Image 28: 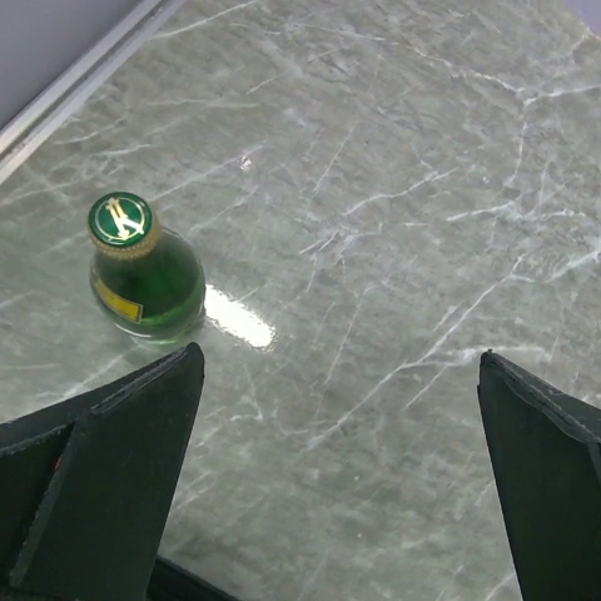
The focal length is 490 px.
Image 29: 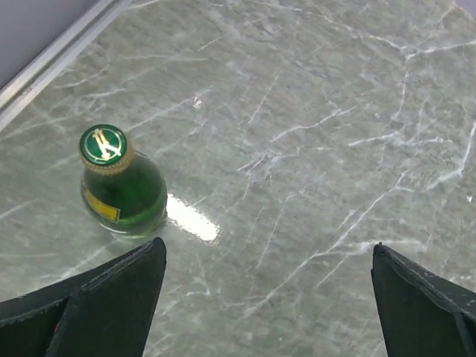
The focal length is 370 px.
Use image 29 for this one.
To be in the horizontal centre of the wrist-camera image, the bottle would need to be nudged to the right.
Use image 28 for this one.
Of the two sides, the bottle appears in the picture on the left.
